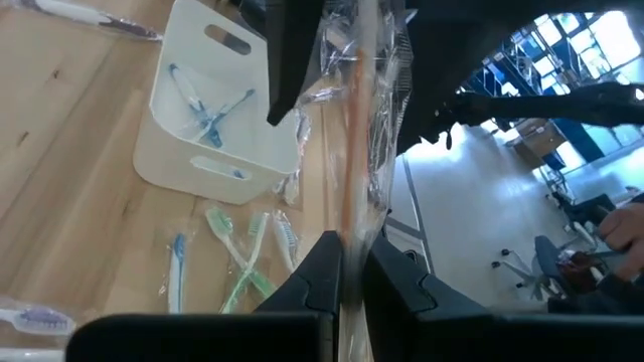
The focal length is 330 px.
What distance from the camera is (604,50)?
3699 millimetres

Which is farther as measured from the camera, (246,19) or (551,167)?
(551,167)

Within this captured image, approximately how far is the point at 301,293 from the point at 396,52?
0.074m

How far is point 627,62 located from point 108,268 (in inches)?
201.35

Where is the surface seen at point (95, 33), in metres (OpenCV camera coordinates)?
(-0.242, -0.159, 0.341)

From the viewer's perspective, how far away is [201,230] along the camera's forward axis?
309 millimetres

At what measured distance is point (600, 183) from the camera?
3890mm

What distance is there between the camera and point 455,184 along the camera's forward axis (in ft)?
10.488

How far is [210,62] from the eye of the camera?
0.402 m

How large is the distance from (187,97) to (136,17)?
0.421ft

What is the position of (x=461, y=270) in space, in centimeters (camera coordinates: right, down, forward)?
(102.9, 65.1, 243.4)

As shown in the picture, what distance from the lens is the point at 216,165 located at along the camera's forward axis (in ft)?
0.922

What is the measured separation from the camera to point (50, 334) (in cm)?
20.3

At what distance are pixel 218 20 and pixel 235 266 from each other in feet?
0.895

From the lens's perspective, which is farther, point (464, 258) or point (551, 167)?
point (551, 167)

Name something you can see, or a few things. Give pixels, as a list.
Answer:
- crinkly clear-wrapped orange toothbrush (354, 131)

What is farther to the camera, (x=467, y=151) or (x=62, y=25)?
(x=467, y=151)

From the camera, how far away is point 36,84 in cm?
27.6
